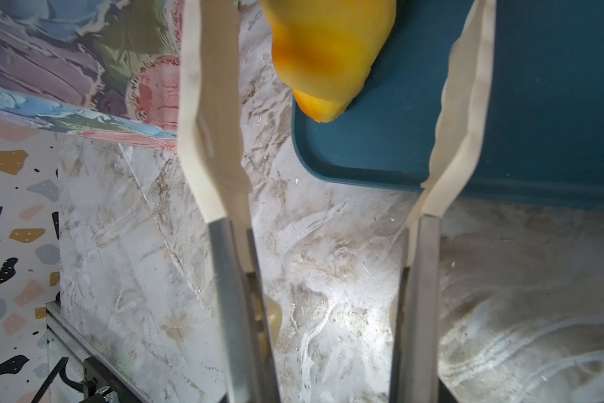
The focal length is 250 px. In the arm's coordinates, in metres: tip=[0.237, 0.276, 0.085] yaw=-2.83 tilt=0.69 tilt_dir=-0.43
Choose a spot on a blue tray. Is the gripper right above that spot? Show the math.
Blue tray: pixel (584, 96)
Where the gripper would land: (392, 306)
Error right in the picture ≈ 0.083 m
Error up in the picture ≈ 0.099 m
Picture right, in the arm's axes = (cos(yaw), sin(yaw)) = (cos(-2.83), sin(-2.83)) = (-0.952, -0.307)
Picture up, in the arm's axes = (-sin(yaw), cos(yaw)) = (0.307, -0.952)
Move = error right × picture right + error up × picture up = 0.083 × (-0.952, -0.307) + 0.099 × (0.307, -0.952) = (-0.049, -0.120) m
New position = tip + move = (0.237, 0.276) + (-0.049, -0.120) = (0.188, 0.156) m
Distance to move = √((-0.049)² + (-0.120)²) = 0.130 m
Lined up (within 0.02 m)? 0.130 ≥ 0.02, so no
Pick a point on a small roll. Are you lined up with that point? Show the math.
Small roll: pixel (330, 58)
Where the gripper would land: (392, 306)
Error right in the picture ≈ -0.013 m
Error up in the picture ≈ 0.119 m
Picture right, in the arm's axes = (cos(yaw), sin(yaw)) = (cos(-2.83), sin(-2.83)) = (-0.952, -0.307)
Picture up, in the arm's axes = (-sin(yaw), cos(yaw)) = (0.307, -0.952)
Move = error right × picture right + error up × picture up = -0.013 × (-0.952, -0.307) + 0.119 × (0.307, -0.952) = (0.049, -0.109) m
New position = tip + move = (0.237, 0.276) + (0.049, -0.109) = (0.286, 0.167) m
Distance to move = √(0.049² + (-0.109)²) = 0.120 m
Lined up (within 0.02 m)? 0.120 ≥ 0.02, so no
